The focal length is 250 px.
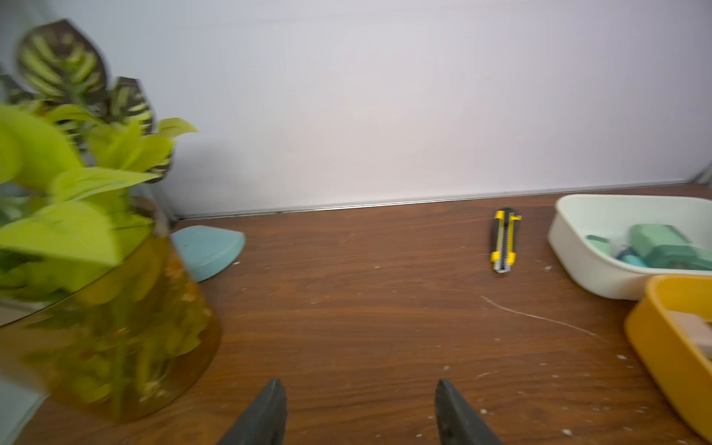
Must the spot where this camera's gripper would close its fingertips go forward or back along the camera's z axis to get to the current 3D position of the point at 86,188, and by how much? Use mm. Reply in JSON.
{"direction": "forward", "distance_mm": 82}

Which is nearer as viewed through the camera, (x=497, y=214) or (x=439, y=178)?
(x=497, y=214)

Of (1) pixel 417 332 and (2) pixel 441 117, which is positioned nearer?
(1) pixel 417 332

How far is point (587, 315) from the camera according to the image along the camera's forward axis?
31.9cm

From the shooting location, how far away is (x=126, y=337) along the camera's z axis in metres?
0.229

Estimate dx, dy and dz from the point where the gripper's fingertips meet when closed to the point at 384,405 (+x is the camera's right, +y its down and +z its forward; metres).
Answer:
(0.029, 0.108, 0.164)

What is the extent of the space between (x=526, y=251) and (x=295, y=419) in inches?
15.76

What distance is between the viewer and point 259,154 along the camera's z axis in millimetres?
504

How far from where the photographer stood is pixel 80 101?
0.691ft

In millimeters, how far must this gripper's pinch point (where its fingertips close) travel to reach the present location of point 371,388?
202

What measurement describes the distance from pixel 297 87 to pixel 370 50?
0.135 meters

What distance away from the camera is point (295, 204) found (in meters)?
0.563

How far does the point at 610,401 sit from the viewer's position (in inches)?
9.86

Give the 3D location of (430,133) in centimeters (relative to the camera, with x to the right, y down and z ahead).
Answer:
(14.5, -19.9, 49.0)

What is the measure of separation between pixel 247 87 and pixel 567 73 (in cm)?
55.9

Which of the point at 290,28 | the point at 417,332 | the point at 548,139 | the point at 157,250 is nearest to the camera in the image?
the point at 157,250

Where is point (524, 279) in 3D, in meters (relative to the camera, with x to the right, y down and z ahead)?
(0.245, 0.051, 0.365)

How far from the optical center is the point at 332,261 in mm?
414

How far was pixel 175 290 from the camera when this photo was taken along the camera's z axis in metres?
0.266

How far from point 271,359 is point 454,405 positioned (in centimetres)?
27.5

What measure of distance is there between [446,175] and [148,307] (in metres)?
0.534

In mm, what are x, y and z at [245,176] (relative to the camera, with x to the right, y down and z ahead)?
(-234, -129, 527)

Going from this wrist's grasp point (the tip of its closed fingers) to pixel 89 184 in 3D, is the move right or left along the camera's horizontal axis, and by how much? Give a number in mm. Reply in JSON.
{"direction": "left", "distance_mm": 191}

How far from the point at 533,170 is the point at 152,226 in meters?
0.667

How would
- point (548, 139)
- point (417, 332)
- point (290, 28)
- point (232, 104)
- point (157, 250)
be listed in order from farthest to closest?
point (548, 139) > point (232, 104) > point (290, 28) > point (417, 332) > point (157, 250)

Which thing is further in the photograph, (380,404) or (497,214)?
(497,214)

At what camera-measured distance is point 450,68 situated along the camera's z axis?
427mm
